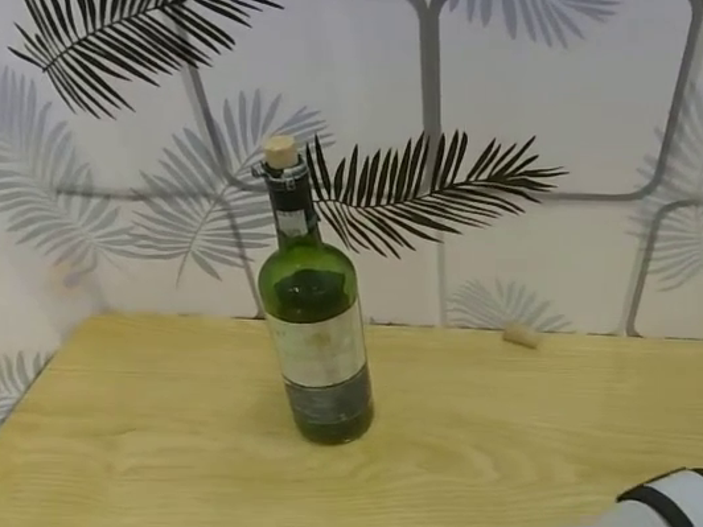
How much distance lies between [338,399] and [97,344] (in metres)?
0.323

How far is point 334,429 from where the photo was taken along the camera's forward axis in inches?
23.77

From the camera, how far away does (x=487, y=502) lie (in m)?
0.543

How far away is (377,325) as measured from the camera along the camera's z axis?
73.9 cm

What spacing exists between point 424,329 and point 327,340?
0.719ft

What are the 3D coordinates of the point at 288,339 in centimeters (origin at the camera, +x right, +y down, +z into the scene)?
(-4.6, 6.4, 52.1)

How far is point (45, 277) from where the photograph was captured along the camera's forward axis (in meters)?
0.754

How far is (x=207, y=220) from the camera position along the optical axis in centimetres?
67.6

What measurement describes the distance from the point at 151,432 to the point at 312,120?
0.351m

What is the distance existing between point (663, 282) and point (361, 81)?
350mm

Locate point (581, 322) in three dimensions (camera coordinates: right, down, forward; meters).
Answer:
(0.237, 0.067, 0.680)

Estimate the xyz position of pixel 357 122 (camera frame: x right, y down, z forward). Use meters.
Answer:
(0.006, -0.129, 0.574)

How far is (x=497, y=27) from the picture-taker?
494mm

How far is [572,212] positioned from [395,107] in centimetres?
18.8

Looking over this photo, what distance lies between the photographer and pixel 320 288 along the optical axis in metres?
0.515

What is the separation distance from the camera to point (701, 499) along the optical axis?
400 millimetres

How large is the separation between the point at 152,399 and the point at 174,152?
264mm

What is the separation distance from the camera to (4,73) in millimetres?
610
